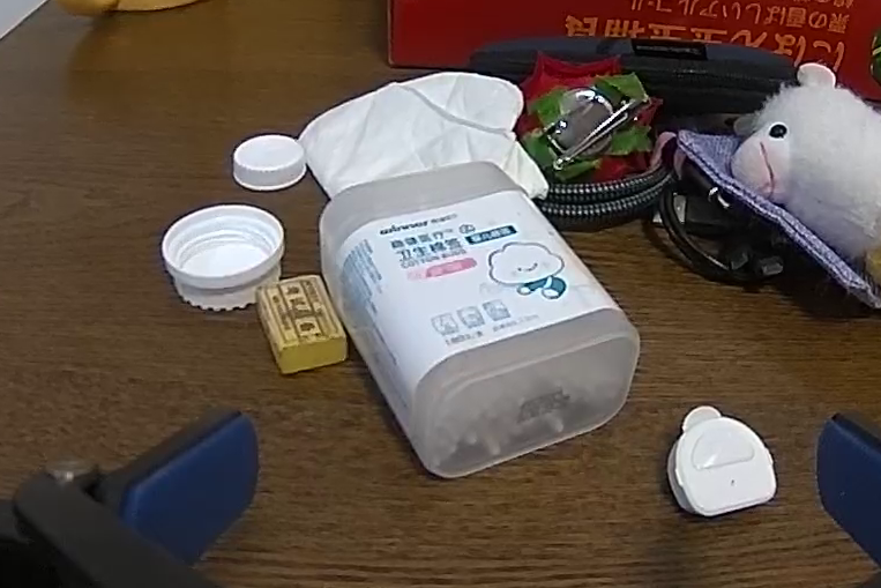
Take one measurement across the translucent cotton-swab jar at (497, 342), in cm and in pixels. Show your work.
True size ≈ 9.1 cm
Opposite edges: (415, 174), (549, 446)
Size in pixels = √((549 - 415)² + (446 - 174)²) = 303 px
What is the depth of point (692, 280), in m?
0.309
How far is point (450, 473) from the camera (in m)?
0.220
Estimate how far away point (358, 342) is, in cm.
24.1
